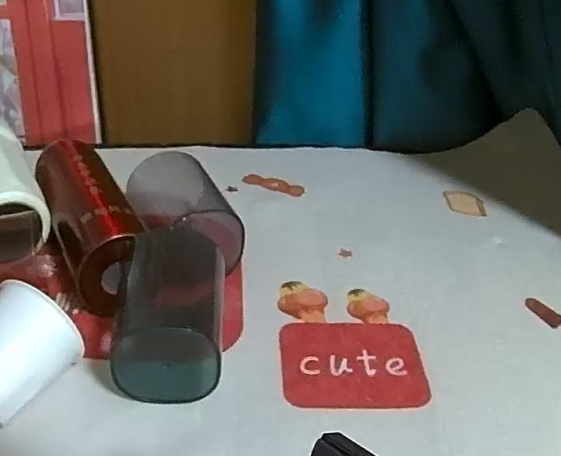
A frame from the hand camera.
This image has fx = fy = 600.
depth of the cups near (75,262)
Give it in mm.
Around 395 millimetres.
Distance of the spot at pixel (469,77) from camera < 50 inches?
Yes
